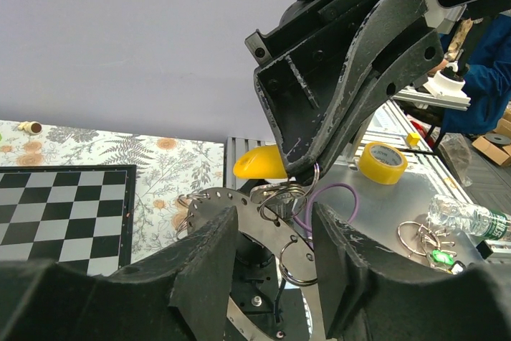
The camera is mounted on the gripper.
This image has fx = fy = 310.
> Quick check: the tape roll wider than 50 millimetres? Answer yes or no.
Yes.
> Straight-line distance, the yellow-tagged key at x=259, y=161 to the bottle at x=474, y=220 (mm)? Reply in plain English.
Around 638 millimetres.
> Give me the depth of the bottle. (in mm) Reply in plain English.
Somewhere near 628 millimetres.
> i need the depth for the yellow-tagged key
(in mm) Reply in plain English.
Close to 154 millimetres.
